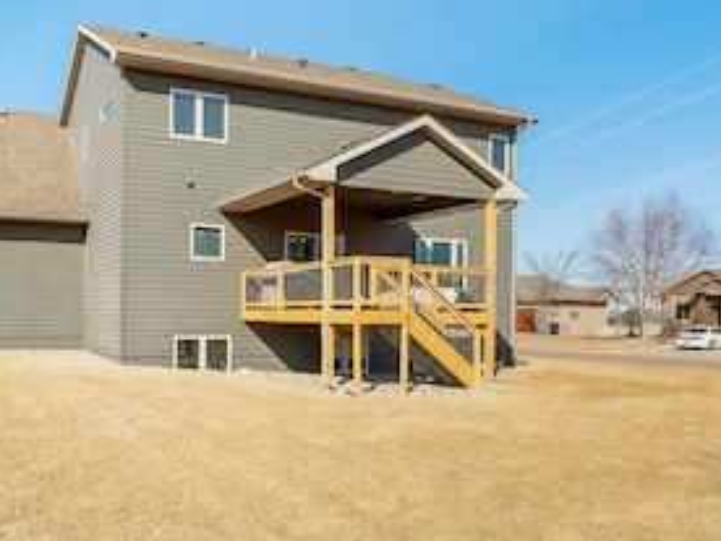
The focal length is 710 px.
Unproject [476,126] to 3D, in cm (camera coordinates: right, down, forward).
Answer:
(318, -414, 2199)

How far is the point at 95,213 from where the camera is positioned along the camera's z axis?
17.8 meters

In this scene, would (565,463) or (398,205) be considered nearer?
(565,463)

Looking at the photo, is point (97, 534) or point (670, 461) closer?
point (97, 534)

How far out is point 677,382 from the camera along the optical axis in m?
17.6

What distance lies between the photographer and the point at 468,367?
14298 mm

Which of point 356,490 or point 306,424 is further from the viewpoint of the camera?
point 306,424

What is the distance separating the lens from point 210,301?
1675 cm

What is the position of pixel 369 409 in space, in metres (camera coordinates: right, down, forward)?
(0.07, 2.21, 11.34)

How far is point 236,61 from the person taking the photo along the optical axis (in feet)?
60.3

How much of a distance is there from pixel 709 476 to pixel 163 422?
6.26m

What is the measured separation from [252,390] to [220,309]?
15.9 feet

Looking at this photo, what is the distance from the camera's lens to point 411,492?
6828mm

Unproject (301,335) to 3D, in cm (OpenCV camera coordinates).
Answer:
(-159, 168, 1798)

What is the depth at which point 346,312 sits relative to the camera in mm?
13967

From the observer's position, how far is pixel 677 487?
7.66 metres

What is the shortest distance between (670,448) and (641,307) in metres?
48.0

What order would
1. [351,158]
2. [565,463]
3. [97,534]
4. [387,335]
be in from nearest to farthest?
[97,534] < [565,463] < [351,158] < [387,335]

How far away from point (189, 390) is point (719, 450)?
297 inches

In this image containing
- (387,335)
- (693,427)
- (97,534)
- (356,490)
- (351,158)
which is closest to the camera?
(97,534)

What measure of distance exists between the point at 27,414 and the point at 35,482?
2825 mm

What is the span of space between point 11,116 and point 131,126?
793 cm

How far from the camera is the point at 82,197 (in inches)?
745
